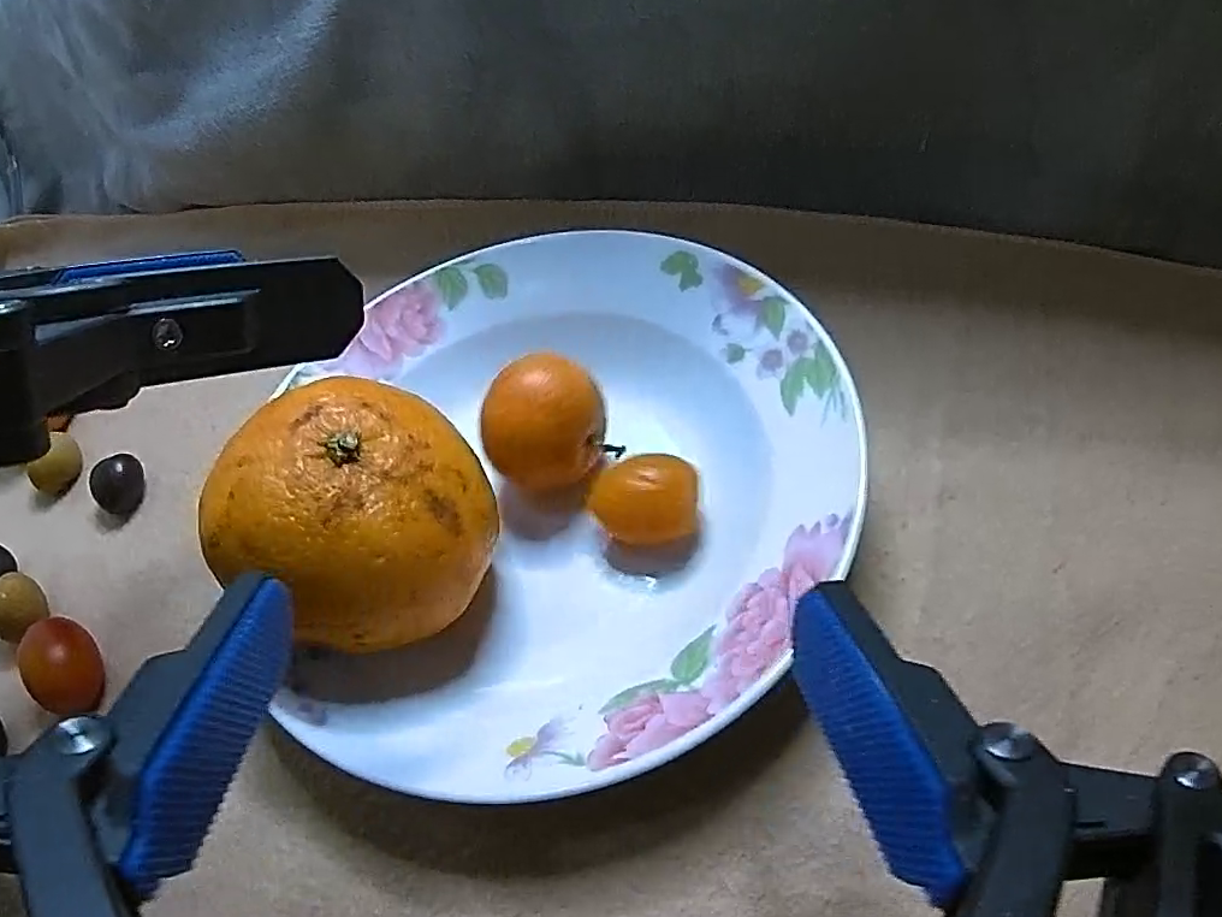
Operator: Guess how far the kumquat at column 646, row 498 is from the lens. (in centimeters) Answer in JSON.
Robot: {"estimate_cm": 17.9}
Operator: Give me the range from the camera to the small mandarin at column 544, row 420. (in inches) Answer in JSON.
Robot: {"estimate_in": 7.6}
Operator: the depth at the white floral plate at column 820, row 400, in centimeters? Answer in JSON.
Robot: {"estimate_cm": 17.8}
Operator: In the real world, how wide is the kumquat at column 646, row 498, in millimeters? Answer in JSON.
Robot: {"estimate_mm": 29}
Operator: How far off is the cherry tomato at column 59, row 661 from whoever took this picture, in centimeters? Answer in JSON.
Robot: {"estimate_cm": 18.6}
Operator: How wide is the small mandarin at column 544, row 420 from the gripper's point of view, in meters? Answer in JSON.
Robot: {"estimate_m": 0.034}
